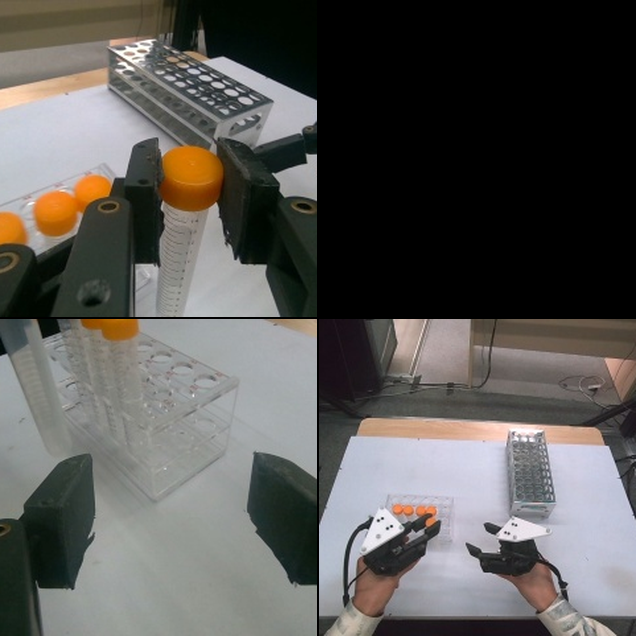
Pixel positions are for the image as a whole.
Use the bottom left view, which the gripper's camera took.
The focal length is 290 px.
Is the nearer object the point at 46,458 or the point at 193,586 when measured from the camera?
the point at 193,586

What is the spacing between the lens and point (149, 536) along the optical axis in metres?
0.20

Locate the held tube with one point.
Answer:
(34, 392)

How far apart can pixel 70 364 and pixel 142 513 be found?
130mm

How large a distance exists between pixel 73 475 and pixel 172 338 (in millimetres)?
366

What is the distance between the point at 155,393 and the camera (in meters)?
0.20

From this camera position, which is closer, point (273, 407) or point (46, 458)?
point (46, 458)

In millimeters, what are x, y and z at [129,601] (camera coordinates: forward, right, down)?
(176, -17, 76)

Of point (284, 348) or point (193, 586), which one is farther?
point (284, 348)

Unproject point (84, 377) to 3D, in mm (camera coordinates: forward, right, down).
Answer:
(217, -56, -76)

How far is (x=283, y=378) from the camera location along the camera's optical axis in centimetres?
32.3

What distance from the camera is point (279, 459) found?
9.6 centimetres

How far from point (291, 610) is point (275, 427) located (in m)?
0.16

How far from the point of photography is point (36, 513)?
0.07m

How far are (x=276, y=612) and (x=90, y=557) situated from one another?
4.77 inches

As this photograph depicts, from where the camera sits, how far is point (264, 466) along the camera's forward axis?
94 millimetres

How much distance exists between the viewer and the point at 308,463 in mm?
242

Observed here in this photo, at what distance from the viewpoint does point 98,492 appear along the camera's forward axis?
0.23 metres
